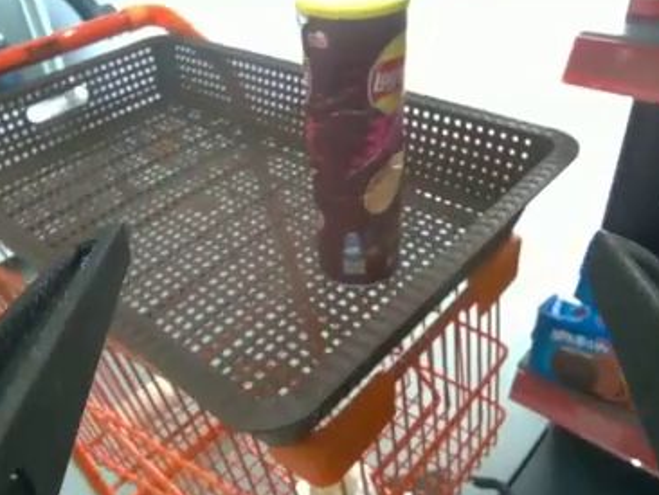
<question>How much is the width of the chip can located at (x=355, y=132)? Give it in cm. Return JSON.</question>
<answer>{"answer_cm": 6.5}</answer>
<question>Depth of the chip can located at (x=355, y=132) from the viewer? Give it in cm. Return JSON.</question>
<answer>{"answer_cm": 38.1}</answer>
